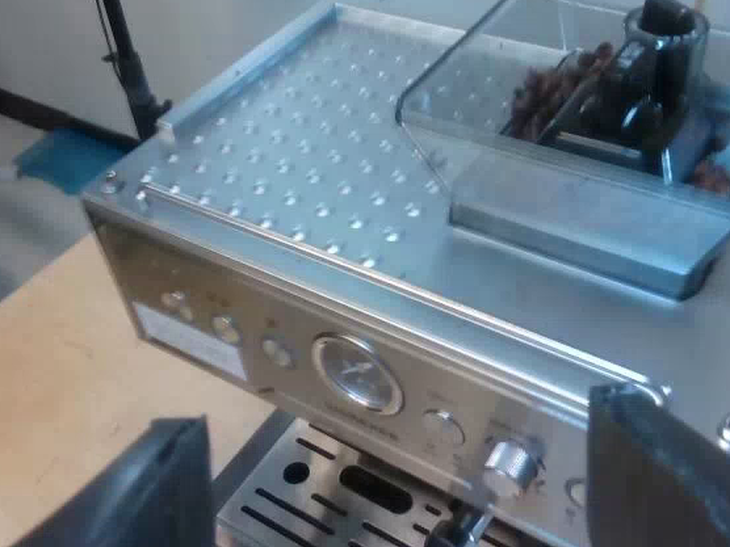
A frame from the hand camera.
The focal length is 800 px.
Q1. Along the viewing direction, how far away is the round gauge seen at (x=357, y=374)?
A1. 13.3 inches

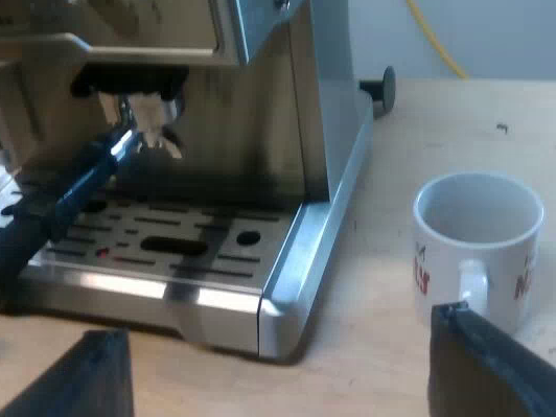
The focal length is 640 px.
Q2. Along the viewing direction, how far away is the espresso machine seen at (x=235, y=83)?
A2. 18.9 inches

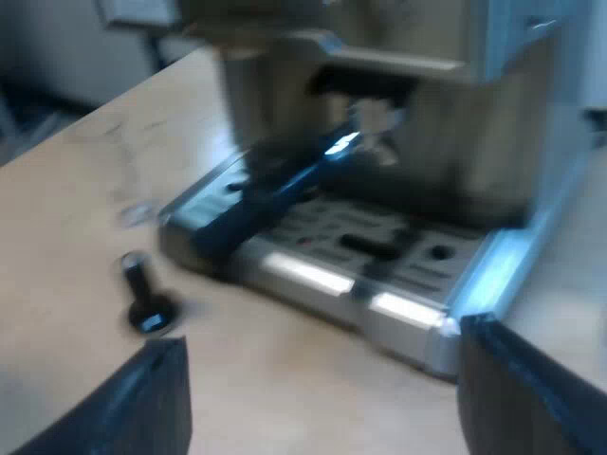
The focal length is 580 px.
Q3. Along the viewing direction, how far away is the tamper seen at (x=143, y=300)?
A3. 19.7 inches

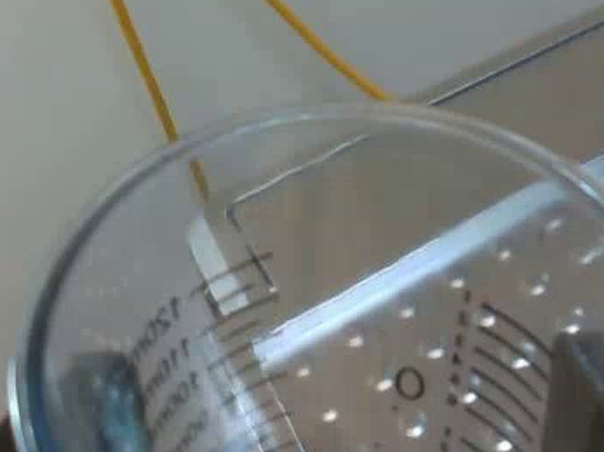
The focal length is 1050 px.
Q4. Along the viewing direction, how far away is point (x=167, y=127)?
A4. 41.3 inches

